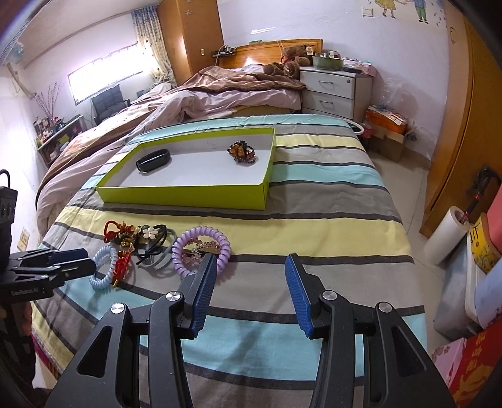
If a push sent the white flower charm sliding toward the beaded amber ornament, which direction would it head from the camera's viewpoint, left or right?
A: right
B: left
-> A
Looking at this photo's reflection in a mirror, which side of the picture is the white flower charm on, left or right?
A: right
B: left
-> A
